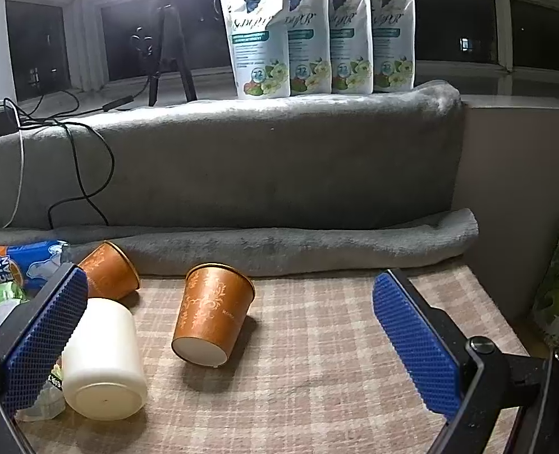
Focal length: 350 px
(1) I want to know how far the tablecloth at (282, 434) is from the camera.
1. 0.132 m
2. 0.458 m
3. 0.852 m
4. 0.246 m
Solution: 4
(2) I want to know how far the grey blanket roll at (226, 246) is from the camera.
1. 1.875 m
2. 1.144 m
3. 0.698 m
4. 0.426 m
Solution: 4
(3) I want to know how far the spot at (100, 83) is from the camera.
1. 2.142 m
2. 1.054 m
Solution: 2
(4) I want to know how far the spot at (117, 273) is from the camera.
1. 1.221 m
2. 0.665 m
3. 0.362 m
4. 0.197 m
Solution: 3
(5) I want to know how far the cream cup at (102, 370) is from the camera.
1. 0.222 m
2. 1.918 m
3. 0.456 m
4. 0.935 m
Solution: 1
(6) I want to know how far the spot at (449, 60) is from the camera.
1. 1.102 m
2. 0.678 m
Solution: 1
